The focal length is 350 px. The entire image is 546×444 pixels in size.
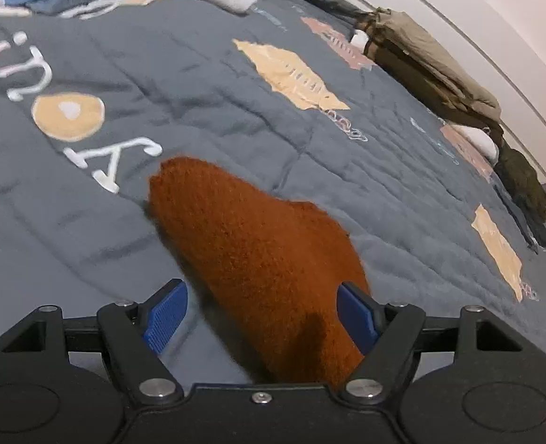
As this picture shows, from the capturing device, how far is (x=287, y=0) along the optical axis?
97.7cm

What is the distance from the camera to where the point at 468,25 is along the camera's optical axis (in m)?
1.08

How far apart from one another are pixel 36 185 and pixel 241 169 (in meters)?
0.17

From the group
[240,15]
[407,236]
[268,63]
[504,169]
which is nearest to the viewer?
[407,236]

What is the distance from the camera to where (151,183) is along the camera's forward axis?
21.7 centimetres

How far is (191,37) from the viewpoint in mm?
428

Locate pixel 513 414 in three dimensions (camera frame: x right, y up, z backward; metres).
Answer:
(0.047, -0.039, -0.049)

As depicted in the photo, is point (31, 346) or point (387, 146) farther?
point (387, 146)

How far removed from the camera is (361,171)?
441 millimetres

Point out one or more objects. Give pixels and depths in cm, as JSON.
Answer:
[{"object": "rust-orange knit garment", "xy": [252, 249], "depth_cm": 19.6}, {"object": "grey quilted bedspread", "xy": [17, 220], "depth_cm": 16.6}]

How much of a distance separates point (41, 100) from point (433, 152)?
732 mm

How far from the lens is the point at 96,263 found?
183mm

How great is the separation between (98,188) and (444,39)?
1.41 m

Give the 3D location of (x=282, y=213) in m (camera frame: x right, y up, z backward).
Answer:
(0.006, 0.005, -0.225)

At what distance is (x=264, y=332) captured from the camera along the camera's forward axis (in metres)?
0.18

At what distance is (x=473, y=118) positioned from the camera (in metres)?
1.08

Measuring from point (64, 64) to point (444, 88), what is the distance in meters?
1.10

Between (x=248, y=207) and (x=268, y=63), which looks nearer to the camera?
(x=248, y=207)
